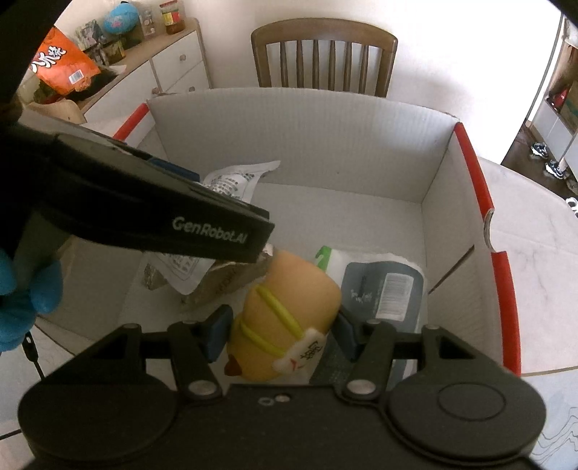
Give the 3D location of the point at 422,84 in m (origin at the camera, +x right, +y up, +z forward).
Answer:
(0.491, 0.572, 0.732)

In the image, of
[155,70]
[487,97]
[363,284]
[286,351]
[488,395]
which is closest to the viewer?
[488,395]

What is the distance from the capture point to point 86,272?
16.4 centimetres

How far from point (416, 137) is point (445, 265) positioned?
4.14 inches

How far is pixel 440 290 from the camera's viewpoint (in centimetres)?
18.0

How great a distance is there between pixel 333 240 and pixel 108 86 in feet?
2.091

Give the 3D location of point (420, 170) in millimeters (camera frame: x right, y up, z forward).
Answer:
(124, 68, 214)

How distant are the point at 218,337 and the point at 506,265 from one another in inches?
5.67

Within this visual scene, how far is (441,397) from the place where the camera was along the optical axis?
4.6 cm

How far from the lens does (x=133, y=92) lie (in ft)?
1.787

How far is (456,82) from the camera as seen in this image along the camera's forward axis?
669mm

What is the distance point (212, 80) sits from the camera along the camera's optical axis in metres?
0.913

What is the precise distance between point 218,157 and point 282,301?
0.625 ft

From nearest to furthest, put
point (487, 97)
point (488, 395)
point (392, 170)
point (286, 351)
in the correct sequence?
point (488, 395) < point (286, 351) < point (392, 170) < point (487, 97)

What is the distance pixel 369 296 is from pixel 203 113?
200mm

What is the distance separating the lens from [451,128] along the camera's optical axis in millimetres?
168

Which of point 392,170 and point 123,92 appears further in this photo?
point 123,92

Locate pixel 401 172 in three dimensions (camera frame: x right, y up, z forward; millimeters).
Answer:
(108, 66, 223)

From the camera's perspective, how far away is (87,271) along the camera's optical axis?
165 millimetres

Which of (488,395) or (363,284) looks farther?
(363,284)

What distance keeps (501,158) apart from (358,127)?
1.148 metres

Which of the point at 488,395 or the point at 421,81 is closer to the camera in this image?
the point at 488,395

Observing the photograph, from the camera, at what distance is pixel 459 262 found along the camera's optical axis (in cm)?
15.5
